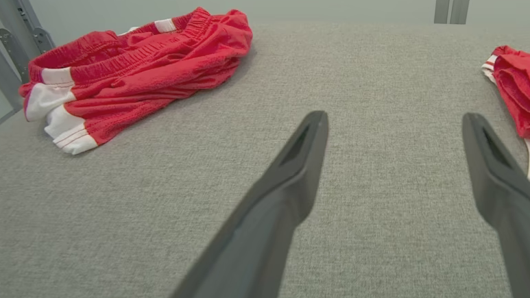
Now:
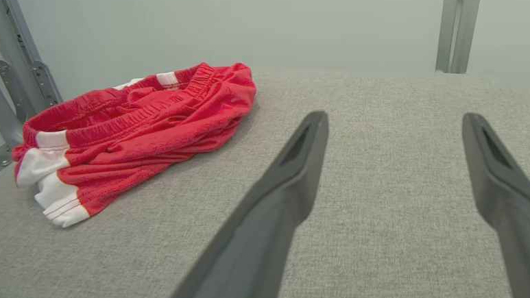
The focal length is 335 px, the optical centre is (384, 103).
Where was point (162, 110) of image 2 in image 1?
[161, 49]
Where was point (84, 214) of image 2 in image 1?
[92, 143]
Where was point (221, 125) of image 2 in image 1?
[219, 63]
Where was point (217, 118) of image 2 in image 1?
[214, 56]
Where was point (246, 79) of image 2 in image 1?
[242, 23]
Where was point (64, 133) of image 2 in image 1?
[68, 70]
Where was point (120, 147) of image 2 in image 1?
[123, 82]
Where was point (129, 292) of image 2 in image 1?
[138, 204]
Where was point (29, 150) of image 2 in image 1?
[36, 85]
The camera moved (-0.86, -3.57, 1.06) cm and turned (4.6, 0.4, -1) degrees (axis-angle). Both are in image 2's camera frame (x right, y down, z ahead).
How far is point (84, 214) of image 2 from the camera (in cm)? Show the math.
Same point in image 1: (92, 143)
Lens distortion: too large to triangulate
Depth ≈ 23.9 cm
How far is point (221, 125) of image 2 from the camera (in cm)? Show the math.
Same point in image 1: (219, 63)
Lens distortion: small
Corrected for the turn = (219, 63) rotated by (-4.6, -0.4, 1) degrees = (218, 87)
Shift in y = 87 - 125 = -38 px
Pixels from centre = 87 - 103 = -16 px
Depth = (focal length · move down - pixels from centre · move ahead) / shift = (335 · (-3.57) - (-16) · 1.06) / (-38) = (-1195.95 - (-16.96)) / (-38) = -1178.99 / (-38) = 31.0 cm
